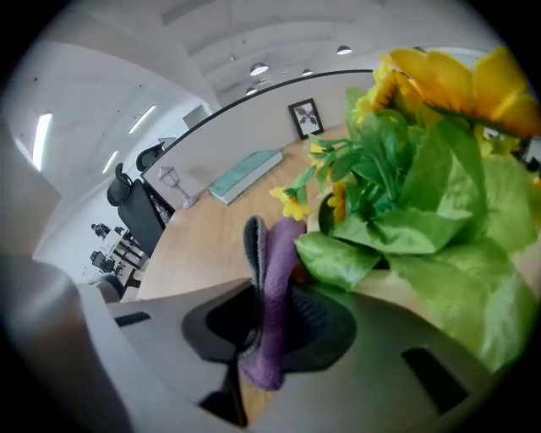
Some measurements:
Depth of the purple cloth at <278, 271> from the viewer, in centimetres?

The depth is 8.8cm.

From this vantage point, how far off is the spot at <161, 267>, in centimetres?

The depth is 26.1cm.

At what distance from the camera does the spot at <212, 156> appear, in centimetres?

I'd say 48.1cm.

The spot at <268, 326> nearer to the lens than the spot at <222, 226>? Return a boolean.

true

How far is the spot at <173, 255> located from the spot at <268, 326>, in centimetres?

About 31.7cm apart.

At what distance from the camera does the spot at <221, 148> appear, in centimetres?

Maybe 47.3cm.

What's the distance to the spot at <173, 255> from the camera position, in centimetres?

Approximately 27.4cm.

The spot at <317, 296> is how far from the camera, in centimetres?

Depth: 6.8cm.

